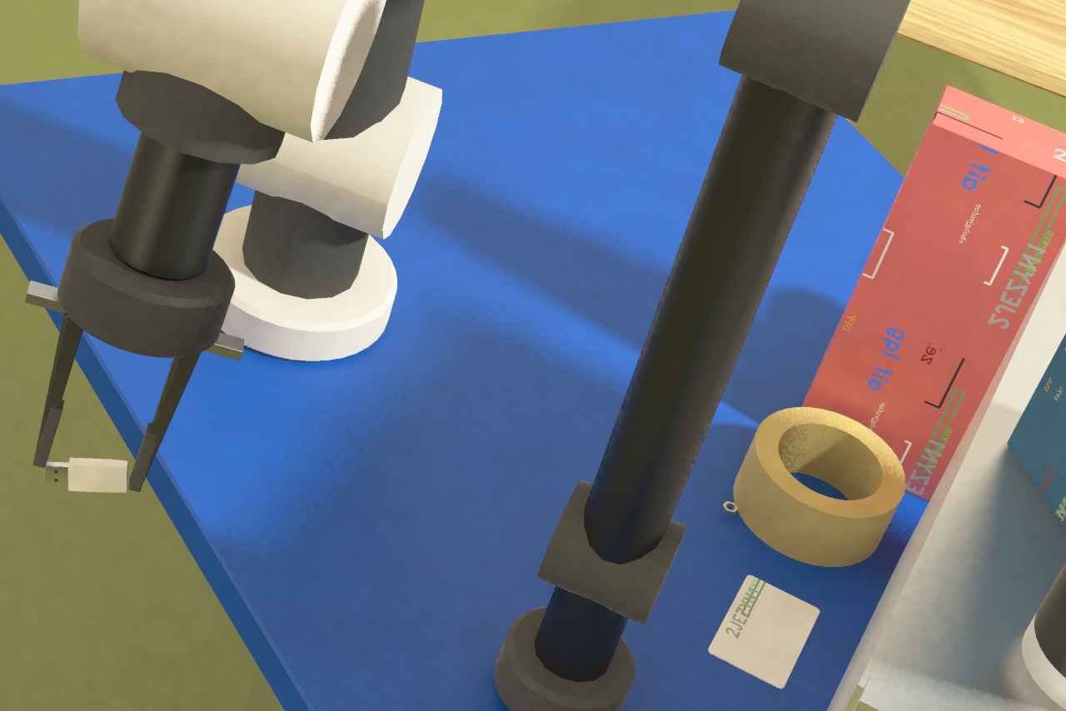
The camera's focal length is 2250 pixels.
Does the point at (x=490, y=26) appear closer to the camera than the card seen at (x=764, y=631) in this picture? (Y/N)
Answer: N
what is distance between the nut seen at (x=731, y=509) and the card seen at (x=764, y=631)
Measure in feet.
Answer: Around 0.4 feet
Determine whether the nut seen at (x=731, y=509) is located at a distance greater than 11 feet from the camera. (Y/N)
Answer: N
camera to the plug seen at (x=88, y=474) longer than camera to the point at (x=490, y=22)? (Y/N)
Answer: N
